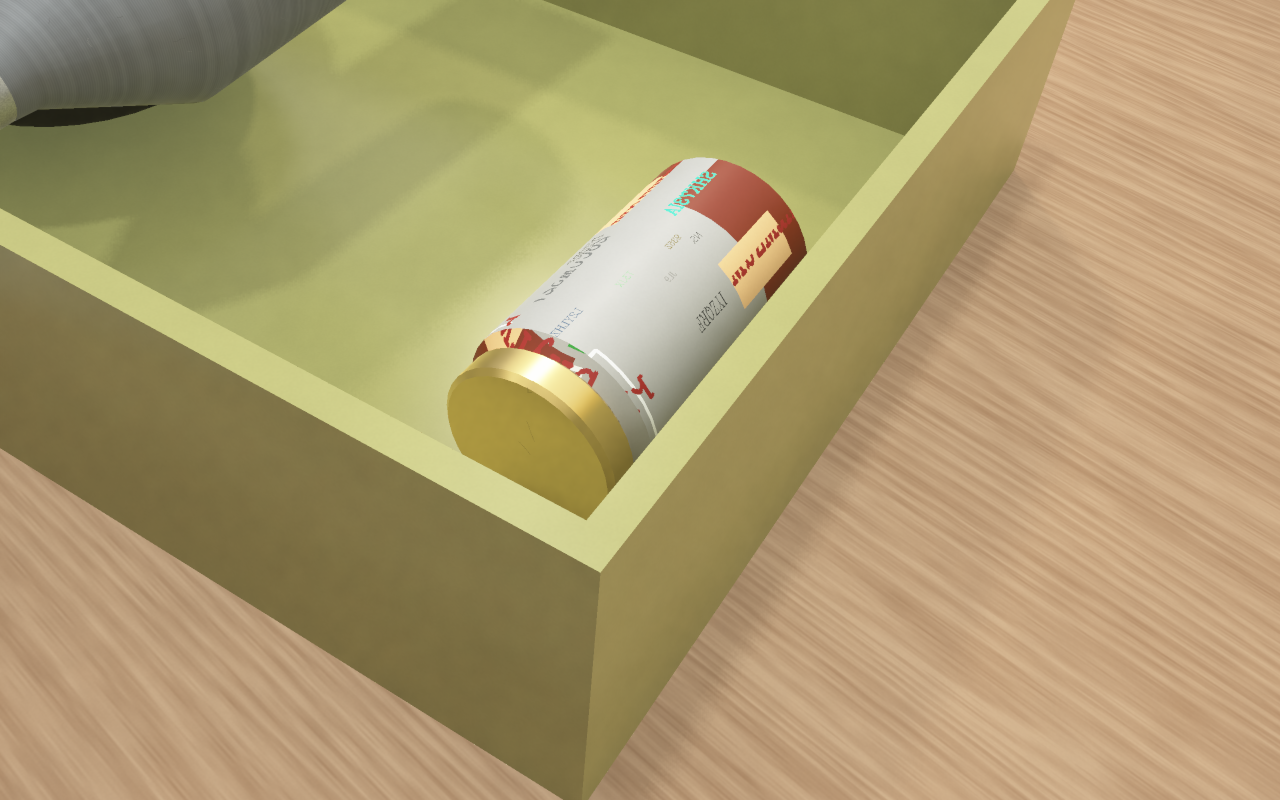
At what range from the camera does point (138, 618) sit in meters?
0.38

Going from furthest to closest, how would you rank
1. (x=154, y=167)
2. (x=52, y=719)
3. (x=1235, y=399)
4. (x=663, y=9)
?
(x=663, y=9), (x=154, y=167), (x=1235, y=399), (x=52, y=719)

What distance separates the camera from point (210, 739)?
357 mm

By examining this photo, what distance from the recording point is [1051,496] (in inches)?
17.65

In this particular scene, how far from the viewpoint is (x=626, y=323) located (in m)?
0.39

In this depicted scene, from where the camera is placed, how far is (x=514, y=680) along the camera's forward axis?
32.0 centimetres

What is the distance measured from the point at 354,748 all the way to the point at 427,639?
0.05m

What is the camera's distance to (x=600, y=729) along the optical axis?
1.075 ft

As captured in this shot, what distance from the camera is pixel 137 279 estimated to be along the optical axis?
490mm

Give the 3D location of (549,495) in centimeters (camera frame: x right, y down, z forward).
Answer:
(-3.0, 3.2, 39.9)

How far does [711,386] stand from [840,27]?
0.34m

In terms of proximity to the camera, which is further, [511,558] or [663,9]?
[663,9]

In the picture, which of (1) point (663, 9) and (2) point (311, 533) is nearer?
(2) point (311, 533)

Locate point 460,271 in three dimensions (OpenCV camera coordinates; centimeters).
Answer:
(-7.7, -5.5, 50.9)

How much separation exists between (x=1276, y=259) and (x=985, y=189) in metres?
0.15

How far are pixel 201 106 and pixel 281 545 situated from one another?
1.039 ft

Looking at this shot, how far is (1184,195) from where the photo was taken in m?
0.59
